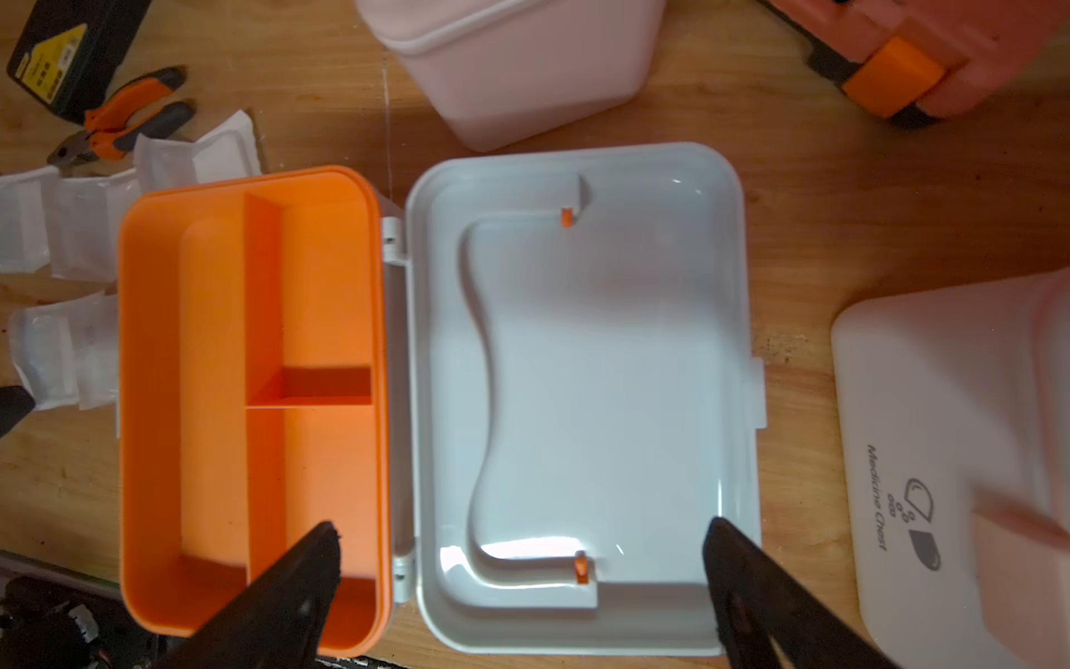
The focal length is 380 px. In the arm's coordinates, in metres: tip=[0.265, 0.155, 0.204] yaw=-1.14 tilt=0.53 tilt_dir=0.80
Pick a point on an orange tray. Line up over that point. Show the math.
Orange tray: at (254, 447)
Spot straight below the gripper: (567, 438)
Offset right in the image: about -0.160 m
Offset up in the image: about -0.007 m
Image right, in the arm's axes = (cos(yaw), sin(yaw)) = (cos(-1.14), sin(-1.14)) = (0.418, -0.909)
Image up, in the arm's axes = (-sin(yaw), cos(yaw)) = (0.909, 0.418)
Move = offset right * image right + offset up * image up = -0.160 * (0.418, -0.909) + (-0.007) * (0.909, 0.418) = (-0.073, 0.143) m
Goal = tip + move = (0.265, 0.155) + (-0.073, 0.143) = (0.192, 0.298) m
Distance to move = sqrt((-0.073)^2 + 0.143^2) = 0.161 m
Lined up to begin with (within 0.02 m)? 0.161 >= 0.02, so no
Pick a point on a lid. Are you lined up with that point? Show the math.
Lid: at (588, 396)
Spot straight below the gripper: (567, 438)
Offset right in the image: about 0.011 m
Offset up in the image: about 0.021 m
Image right, in the arm's axes = (cos(yaw), sin(yaw)) = (cos(-1.14), sin(-1.14)) = (0.418, -0.909)
Image up, in the arm's axes = (-sin(yaw), cos(yaw)) = (0.909, 0.418)
Move = offset right * image right + offset up * image up = 0.011 * (0.418, -0.909) + 0.021 * (0.909, 0.418) = (0.024, -0.001) m
Goal = tip + move = (0.265, 0.155) + (0.024, -0.001) = (0.289, 0.154) m
Distance to move = sqrt(0.024^2 + (-0.001)^2) = 0.024 m
Lined up (within 0.02 m)? 0.024 >= 0.02, so no
